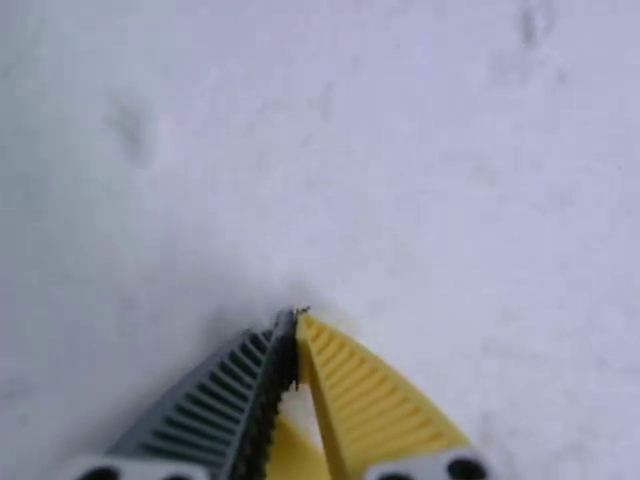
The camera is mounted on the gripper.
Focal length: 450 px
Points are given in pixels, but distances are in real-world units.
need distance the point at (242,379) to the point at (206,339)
Roughly 0.036 metres in a straight line.
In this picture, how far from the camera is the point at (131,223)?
That's 0.127 metres.
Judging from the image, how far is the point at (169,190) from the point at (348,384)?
Close to 0.072 metres.
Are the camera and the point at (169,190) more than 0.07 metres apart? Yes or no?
yes
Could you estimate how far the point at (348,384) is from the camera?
It's roughly 0.096 metres from the lens.
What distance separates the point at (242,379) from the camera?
About 0.098 metres from the camera.
